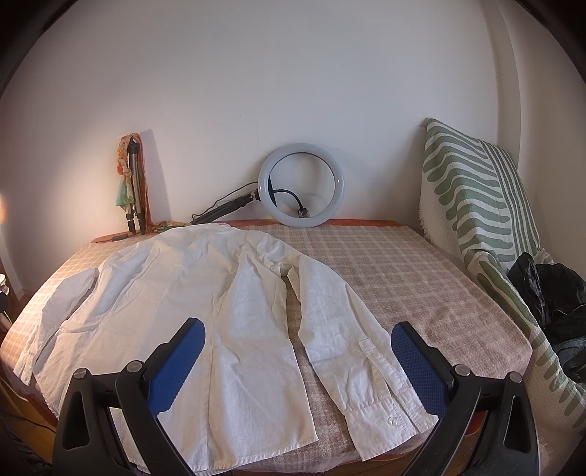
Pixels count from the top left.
the point at (224,234) compared to the point at (305,181), nearer: the point at (224,234)
Euclidean the point at (210,278)–the point at (350,118): 58.9 cm
the point at (224,234) distance from the point at (305,181): 29.1 cm
distance camera to the point at (117,277): 36.5 cm
the point at (433,189) depth value: 59.4 cm
